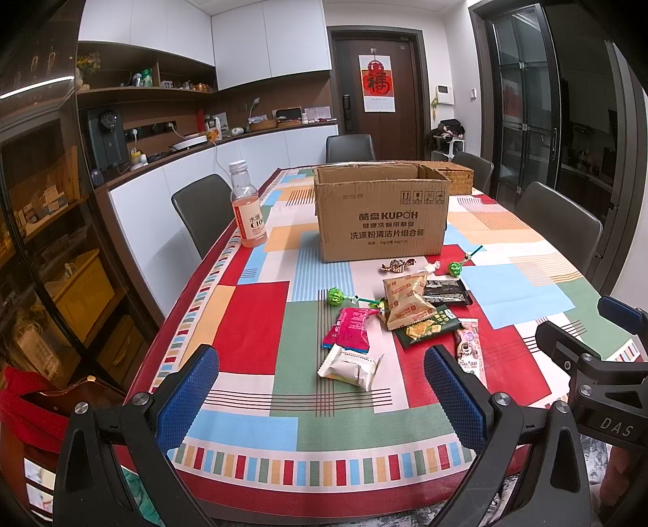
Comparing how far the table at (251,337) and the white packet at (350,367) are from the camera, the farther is the table.
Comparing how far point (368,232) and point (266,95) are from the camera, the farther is point (266,95).
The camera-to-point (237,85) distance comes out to 1.63 metres.
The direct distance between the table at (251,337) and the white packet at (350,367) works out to 0.15 metres.
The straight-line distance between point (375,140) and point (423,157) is 0.56 metres.
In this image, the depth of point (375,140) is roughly 2.35 metres.
